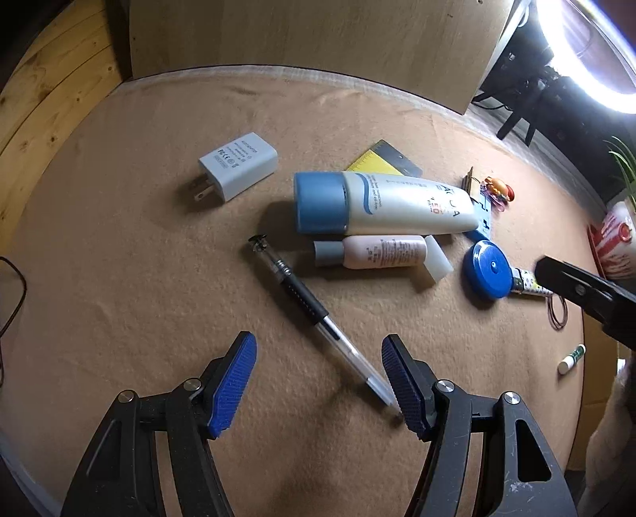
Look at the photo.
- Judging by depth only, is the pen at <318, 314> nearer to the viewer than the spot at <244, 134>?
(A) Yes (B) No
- (A) Yes
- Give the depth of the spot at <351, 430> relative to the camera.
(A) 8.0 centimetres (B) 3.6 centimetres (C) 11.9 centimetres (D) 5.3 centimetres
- (C) 11.9 centimetres
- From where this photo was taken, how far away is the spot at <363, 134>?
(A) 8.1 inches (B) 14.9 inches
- (A) 8.1 inches
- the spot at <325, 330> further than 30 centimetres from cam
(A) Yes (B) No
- (B) No
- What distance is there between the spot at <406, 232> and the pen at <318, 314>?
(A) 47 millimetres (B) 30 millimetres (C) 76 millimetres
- (C) 76 millimetres
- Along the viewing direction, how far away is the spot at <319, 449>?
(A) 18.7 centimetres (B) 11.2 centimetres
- (B) 11.2 centimetres
